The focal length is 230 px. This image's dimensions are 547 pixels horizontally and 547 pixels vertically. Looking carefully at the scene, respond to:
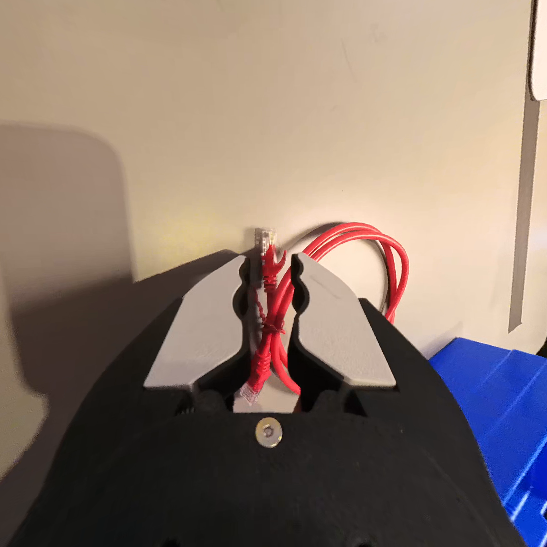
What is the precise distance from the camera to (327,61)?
151 mm

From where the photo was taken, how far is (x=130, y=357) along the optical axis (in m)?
0.070

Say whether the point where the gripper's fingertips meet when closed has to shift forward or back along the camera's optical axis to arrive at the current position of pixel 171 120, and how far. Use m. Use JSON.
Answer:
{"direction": "back", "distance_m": 0.027}

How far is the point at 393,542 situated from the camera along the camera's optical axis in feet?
0.120

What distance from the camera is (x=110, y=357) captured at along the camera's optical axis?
0.401ft

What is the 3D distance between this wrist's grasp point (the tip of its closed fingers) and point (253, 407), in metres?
0.113

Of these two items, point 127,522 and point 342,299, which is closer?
point 127,522

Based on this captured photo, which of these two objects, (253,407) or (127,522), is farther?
(253,407)

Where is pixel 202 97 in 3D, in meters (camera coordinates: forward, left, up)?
(0.122, 0.037, 0.093)

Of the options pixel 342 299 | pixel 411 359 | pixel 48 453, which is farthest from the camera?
pixel 48 453

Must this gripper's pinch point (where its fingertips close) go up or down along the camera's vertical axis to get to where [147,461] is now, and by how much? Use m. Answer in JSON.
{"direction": "down", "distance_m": 0.046}

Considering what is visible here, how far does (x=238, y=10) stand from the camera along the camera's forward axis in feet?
0.403

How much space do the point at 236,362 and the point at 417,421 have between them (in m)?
0.049

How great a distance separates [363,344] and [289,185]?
11.6 cm

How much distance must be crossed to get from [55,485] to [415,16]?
316 mm

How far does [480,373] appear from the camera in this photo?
9.37 inches

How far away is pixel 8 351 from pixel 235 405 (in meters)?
0.125

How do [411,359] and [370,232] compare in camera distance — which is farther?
[370,232]

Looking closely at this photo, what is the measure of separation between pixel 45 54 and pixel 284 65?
11.6 centimetres

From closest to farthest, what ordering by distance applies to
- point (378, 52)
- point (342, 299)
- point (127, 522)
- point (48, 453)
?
point (127, 522) < point (342, 299) < point (48, 453) < point (378, 52)

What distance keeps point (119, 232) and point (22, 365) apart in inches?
2.92

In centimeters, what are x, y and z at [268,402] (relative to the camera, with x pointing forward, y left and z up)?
(17.6, 0.4, -9.9)

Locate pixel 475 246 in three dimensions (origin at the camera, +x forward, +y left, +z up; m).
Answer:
(0.282, -0.248, 0.033)

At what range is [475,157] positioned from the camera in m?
0.249

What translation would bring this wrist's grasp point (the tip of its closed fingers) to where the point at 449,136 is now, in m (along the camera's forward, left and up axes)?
(0.078, -0.171, 0.124)

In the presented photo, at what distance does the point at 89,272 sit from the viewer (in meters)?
0.112

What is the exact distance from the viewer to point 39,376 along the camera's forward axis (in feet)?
0.359
